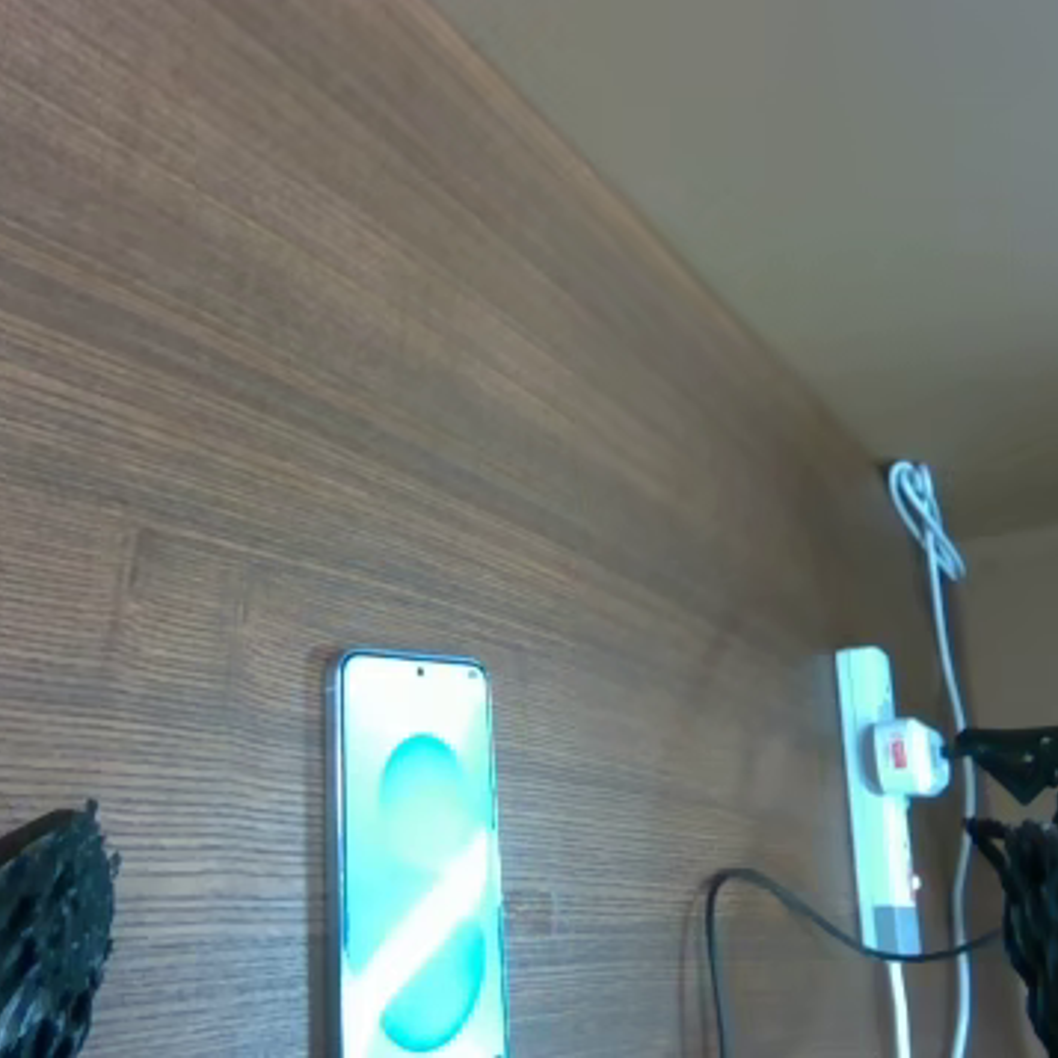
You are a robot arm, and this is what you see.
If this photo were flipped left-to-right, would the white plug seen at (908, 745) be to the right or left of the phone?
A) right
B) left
B

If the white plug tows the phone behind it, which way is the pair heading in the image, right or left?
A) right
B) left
A

